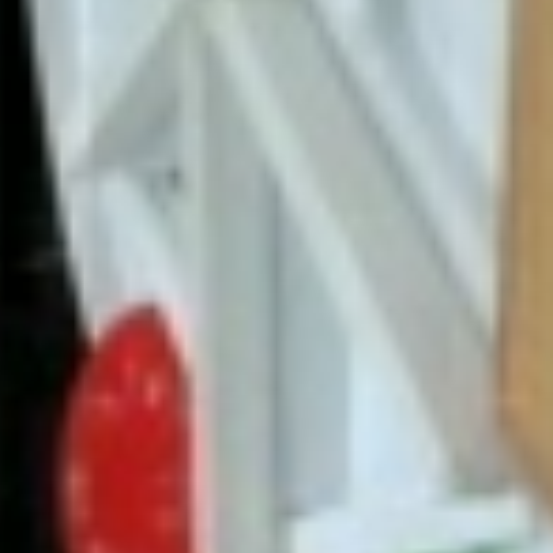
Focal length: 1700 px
How far does the camera sit from the red disc at (129, 490)?
~31 centimetres
Estimate the distance between the camera and the spot at (310, 28).
~21 centimetres
How far off is the spot at (355, 423) from whoever took this picture?
~24 centimetres
Q: distance between the spot at (242, 490) and the red disc at (129, 490)?
~7 centimetres
Can you see whether the spot at (242, 490) or the spot at (457, 118) is farther from the camera?
The spot at (242, 490)
How far into the scene is the spot at (502, 5), counting from the camera?
~18 centimetres
